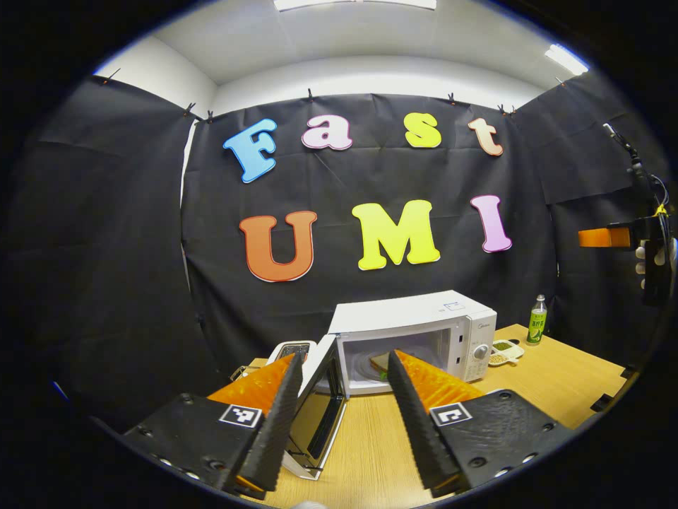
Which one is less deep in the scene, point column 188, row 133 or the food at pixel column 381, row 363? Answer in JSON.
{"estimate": "food at pixel column 381, row 363"}
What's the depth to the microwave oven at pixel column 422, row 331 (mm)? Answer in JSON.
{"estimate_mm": 441}
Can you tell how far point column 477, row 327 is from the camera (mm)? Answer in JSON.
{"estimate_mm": 412}
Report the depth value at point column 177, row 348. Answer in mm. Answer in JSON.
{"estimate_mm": 626}
